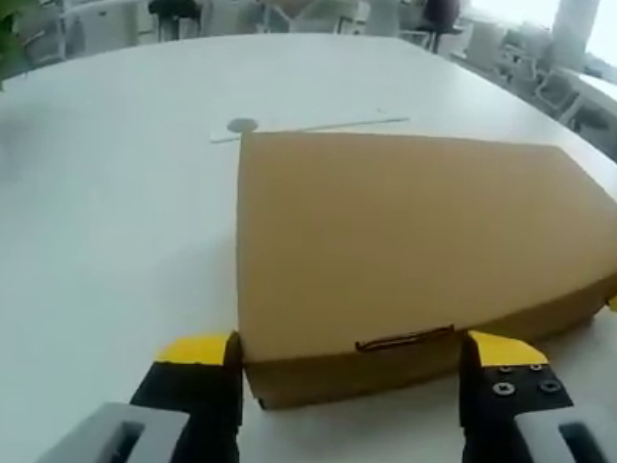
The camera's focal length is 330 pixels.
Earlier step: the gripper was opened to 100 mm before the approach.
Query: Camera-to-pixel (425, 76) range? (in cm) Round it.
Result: 67
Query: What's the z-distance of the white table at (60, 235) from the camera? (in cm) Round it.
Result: 25
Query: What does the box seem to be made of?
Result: Brown cardboard
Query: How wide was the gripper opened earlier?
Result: 100 mm
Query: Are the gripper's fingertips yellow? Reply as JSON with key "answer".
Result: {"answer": "yes"}
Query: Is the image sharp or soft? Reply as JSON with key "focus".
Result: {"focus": "soft"}
